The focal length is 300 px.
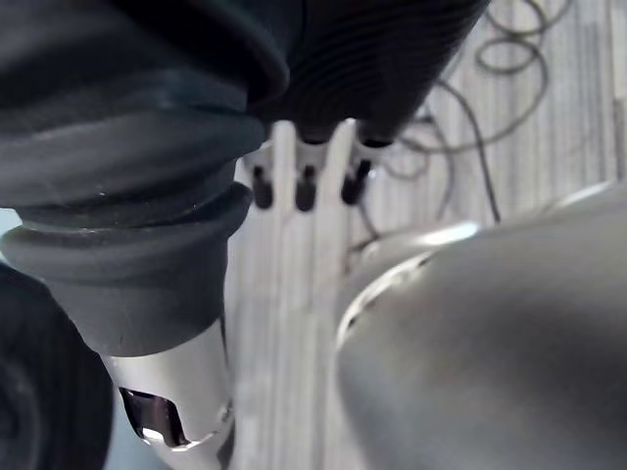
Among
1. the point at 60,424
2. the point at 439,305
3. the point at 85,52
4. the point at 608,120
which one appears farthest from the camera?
the point at 608,120

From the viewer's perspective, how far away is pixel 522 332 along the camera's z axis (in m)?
0.078

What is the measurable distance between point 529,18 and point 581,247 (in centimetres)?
73.7

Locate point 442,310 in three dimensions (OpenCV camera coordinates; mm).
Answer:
(49, 23, 105)

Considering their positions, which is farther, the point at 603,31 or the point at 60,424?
the point at 603,31

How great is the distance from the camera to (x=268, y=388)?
658mm

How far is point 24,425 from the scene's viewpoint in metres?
0.344

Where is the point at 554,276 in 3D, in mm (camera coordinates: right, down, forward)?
(69, 8, 82)

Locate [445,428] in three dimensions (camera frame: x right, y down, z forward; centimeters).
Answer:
(4.2, 5.5, 8.9)

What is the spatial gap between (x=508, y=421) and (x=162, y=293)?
89 mm

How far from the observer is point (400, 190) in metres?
0.608

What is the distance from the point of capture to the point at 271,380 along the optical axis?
657mm

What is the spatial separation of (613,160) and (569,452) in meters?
0.688

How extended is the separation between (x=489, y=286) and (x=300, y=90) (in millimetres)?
82

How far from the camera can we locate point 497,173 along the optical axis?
561mm

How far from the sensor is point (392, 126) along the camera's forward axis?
11.1 centimetres

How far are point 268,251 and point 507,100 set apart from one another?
0.565 meters

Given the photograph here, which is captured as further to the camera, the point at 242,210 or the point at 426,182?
the point at 426,182

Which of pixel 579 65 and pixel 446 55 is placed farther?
pixel 579 65

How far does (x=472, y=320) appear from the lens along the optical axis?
0.092 metres

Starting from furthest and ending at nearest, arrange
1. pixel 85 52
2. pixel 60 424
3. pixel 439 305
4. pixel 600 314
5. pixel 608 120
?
pixel 608 120 → pixel 60 424 → pixel 439 305 → pixel 600 314 → pixel 85 52

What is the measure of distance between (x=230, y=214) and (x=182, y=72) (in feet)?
0.096

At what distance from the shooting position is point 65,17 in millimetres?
35
